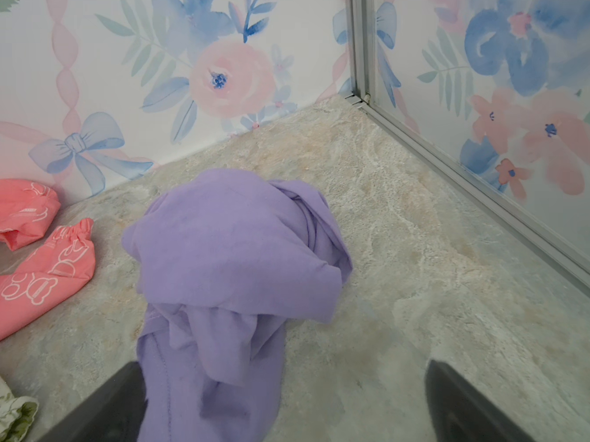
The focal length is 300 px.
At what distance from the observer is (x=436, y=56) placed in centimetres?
39.1

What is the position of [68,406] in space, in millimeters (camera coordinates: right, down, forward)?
(-209, 161, 274)

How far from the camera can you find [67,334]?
12.80 inches

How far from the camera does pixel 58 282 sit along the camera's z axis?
13.77 inches

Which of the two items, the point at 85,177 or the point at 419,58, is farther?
the point at 85,177

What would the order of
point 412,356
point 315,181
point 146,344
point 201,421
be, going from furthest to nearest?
1. point 315,181
2. point 146,344
3. point 412,356
4. point 201,421

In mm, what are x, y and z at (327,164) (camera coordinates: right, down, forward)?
(44, -75, 417)

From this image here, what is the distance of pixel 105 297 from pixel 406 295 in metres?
0.334

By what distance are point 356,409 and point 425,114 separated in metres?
0.400

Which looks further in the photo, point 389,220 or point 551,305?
point 389,220

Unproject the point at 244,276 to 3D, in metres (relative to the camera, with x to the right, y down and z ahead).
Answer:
(-0.035, 0.035, 0.202)

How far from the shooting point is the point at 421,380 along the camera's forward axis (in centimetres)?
23.1

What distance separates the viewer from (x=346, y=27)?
50.9 cm

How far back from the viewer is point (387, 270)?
0.296 meters

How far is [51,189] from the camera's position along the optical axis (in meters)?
0.497

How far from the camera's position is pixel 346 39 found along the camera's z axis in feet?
1.706

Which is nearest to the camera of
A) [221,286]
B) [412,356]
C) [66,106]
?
[221,286]

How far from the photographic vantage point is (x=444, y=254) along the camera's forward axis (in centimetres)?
29.3

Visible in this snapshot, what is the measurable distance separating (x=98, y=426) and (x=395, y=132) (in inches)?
17.95

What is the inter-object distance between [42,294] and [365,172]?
416mm

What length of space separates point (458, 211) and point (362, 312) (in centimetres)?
15.2

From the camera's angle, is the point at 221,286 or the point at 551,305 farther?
the point at 551,305

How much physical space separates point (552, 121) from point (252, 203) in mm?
298
